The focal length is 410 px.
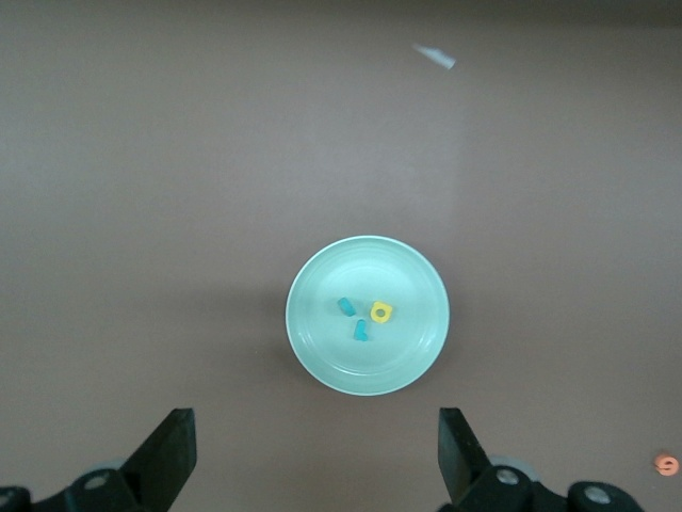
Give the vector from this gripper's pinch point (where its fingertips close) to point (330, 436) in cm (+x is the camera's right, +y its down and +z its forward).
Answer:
(-0.7, 17.0, 37.9)

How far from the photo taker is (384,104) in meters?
0.50

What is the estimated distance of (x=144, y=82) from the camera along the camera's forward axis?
0.50m

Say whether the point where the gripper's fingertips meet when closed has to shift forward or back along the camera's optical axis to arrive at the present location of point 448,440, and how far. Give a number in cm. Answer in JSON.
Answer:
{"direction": "back", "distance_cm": 2.9}

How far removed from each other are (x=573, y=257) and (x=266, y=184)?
1.305 feet

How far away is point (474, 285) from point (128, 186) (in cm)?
45.1

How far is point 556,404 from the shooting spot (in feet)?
1.77

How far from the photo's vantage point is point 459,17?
1.614 ft

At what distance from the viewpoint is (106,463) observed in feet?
1.79

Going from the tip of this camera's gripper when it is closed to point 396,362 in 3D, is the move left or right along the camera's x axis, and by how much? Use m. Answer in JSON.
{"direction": "right", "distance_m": 0.077}

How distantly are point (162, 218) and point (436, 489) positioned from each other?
19.82 inches

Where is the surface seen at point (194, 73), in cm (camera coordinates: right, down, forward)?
(-18.1, -22.6, 49.5)

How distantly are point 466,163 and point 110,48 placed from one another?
1.485 feet

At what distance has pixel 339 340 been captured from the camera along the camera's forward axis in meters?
0.52

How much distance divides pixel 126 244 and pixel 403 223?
13.71 inches

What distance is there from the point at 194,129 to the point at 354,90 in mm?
201

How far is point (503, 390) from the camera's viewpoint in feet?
1.77

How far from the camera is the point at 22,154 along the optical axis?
0.50 metres

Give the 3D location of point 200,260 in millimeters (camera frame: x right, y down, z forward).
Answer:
(-180, 0, 519)

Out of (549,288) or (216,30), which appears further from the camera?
(549,288)

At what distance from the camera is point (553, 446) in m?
0.55

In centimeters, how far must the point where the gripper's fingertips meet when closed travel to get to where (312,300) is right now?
35.2

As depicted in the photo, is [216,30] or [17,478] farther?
[17,478]

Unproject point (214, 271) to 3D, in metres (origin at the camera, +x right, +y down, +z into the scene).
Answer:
(-0.163, 0.014, 0.520)
